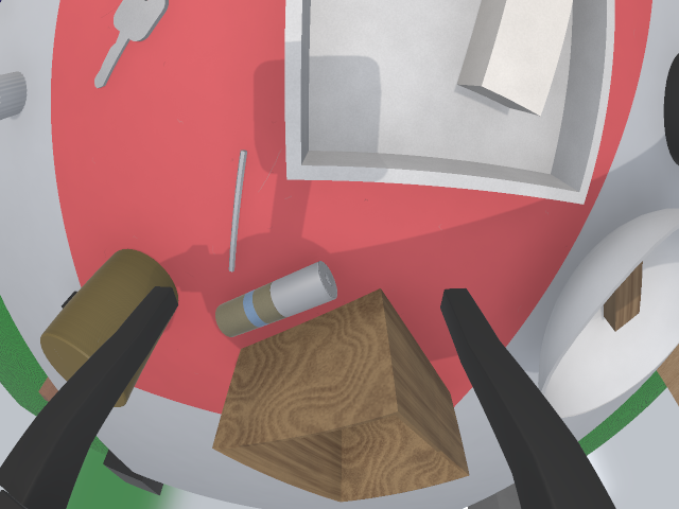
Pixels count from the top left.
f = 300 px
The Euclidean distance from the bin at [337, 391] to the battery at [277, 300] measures 5.4 cm.
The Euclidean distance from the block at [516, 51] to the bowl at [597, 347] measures 24.3 cm.
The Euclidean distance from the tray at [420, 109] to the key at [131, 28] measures 14.2 cm.
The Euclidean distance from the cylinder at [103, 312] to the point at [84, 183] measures 8.2 cm.
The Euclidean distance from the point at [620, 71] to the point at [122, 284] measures 29.8 cm.
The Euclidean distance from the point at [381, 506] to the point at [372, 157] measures 69.8 cm.
